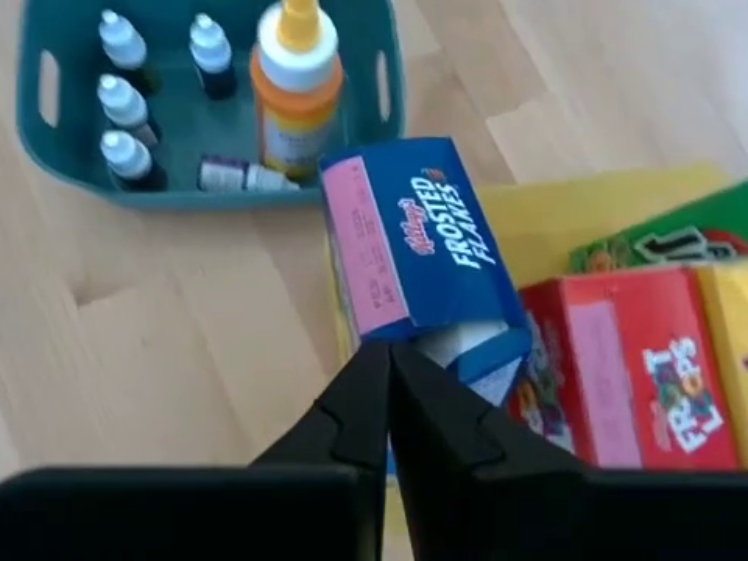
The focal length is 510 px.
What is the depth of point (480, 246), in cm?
12.4
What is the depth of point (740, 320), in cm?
13.7
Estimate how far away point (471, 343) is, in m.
0.111
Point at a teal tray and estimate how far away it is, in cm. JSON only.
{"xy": [209, 127], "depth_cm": 26.2}
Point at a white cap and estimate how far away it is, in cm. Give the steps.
Position in the image: (125, 49)
Edge pixels: (104, 52), (135, 28)
Size in the image = √((135 - 104)² + (52 - 28)²) = 39 px
Real size ≈ 1.8 cm
Depth = focal length · real size / size in the image = 510 · 1.8 / 39 = 23.5 cm
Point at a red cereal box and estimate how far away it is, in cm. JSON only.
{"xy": [620, 373], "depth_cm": 13.4}
